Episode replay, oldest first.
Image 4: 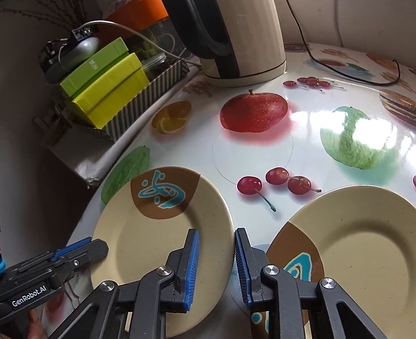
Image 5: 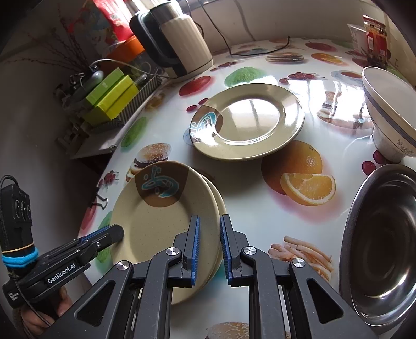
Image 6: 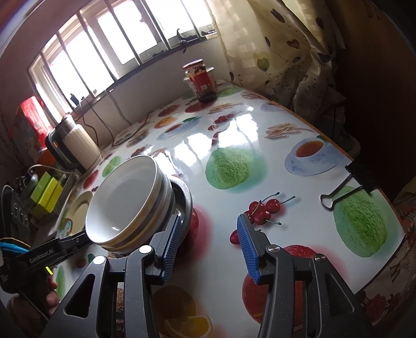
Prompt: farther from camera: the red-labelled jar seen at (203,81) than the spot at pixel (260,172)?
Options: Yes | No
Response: Yes

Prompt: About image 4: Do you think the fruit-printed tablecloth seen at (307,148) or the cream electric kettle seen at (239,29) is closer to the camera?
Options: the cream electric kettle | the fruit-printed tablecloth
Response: the fruit-printed tablecloth

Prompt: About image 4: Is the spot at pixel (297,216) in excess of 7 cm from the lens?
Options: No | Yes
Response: Yes

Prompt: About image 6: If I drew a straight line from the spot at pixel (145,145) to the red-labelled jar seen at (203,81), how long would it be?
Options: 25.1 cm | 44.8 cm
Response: 25.1 cm

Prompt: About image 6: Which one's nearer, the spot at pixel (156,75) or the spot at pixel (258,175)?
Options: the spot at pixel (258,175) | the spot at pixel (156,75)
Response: the spot at pixel (258,175)

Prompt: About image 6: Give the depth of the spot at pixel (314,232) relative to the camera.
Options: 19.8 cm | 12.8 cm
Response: 12.8 cm

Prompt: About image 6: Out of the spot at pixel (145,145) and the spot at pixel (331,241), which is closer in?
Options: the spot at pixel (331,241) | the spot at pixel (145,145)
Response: the spot at pixel (331,241)

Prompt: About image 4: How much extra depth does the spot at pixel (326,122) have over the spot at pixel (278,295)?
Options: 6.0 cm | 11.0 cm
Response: 11.0 cm

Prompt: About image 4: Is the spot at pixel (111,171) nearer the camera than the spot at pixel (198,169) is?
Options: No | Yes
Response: No

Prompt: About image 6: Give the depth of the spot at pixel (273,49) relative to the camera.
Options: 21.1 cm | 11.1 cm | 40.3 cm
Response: 40.3 cm

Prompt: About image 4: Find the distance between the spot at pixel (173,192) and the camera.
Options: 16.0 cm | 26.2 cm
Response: 16.0 cm

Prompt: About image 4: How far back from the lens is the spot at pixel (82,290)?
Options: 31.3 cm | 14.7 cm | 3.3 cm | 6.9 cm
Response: 14.7 cm

